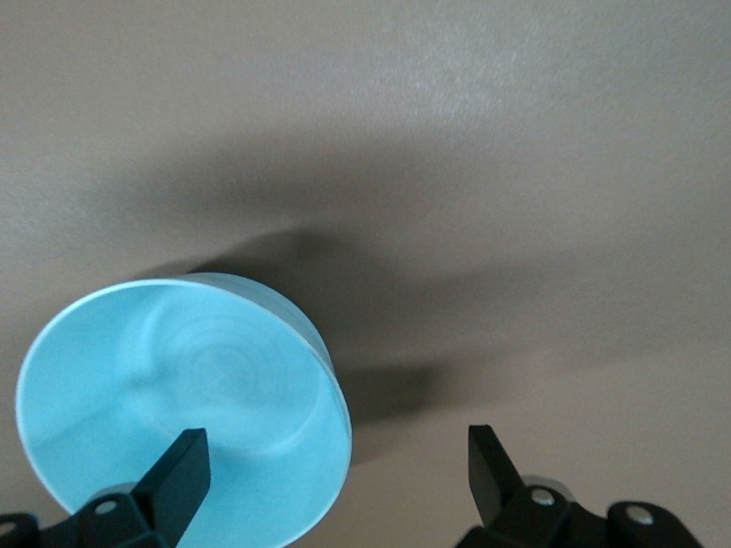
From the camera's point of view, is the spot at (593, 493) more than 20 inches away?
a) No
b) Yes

a)

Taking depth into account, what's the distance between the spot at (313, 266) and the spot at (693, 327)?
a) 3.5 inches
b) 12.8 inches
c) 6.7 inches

c)

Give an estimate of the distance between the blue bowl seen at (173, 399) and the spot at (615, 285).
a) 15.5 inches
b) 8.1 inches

b)

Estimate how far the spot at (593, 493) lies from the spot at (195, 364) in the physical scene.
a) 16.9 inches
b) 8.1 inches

b)

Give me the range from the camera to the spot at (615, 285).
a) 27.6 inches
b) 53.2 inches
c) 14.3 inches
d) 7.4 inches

d)

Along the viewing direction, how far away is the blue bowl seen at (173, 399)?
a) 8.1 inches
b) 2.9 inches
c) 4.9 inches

a)

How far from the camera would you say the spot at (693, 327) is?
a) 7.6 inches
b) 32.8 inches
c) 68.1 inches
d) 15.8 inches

a)

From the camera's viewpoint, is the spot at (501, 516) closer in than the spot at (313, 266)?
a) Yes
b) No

a)

